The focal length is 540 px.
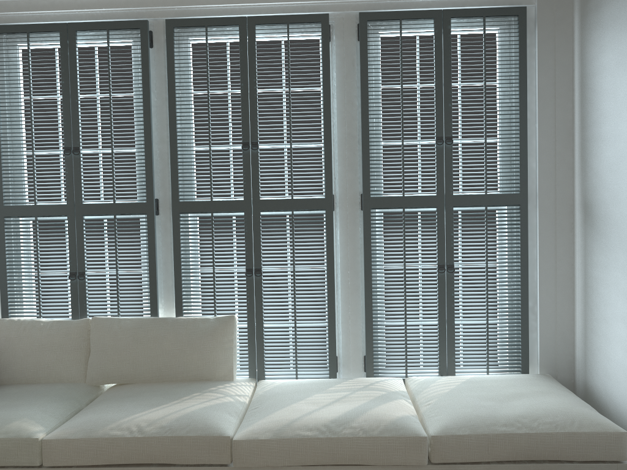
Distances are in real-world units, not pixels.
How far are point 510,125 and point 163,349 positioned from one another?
2.15m

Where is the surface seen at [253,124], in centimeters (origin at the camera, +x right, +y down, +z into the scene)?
(-32, -58, 287)

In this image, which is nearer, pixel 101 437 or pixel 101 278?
pixel 101 437

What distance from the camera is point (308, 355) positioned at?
9.56 ft

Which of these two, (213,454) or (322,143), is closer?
(213,454)

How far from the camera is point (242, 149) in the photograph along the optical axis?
113 inches

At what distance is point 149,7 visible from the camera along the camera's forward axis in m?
2.88

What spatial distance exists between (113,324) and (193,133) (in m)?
1.10

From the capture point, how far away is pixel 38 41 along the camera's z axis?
9.47 ft

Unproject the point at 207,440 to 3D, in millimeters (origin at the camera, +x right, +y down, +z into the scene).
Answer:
(-424, 827, 2179)

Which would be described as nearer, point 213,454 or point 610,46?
point 213,454

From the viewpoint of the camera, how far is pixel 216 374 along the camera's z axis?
2782 millimetres

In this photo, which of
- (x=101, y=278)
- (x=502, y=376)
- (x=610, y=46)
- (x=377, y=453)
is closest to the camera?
(x=377, y=453)

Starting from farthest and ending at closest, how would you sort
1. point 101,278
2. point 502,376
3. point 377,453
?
point 101,278 → point 502,376 → point 377,453

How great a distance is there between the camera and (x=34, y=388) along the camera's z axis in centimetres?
272

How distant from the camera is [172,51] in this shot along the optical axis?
2868 millimetres

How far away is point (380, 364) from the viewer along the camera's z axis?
292cm

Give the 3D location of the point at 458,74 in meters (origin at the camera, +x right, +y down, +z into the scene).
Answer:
(0.78, -0.86, 2.90)

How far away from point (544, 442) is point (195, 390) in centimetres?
157

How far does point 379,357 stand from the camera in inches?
115

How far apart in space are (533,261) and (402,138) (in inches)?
38.0

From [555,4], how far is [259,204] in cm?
185

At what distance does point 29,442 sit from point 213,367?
0.88 m
